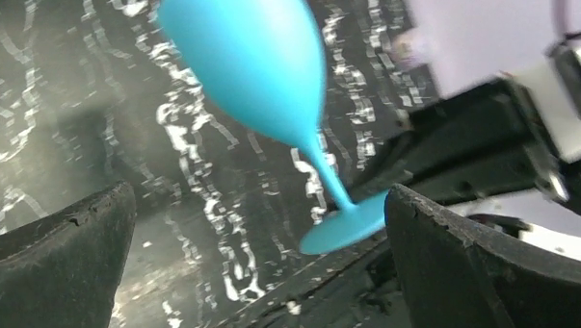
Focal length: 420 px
Say the depth of the spot at pixel (x=180, y=125). I need it in centimetres. Answer: 40.3 centimetres
Say the depth of the spot at pixel (x=481, y=16). I need it in centimetres. Answer: 71.4 centimetres
Say the depth of the spot at pixel (x=333, y=49). I need it in centimetres. Answer: 58.2 centimetres
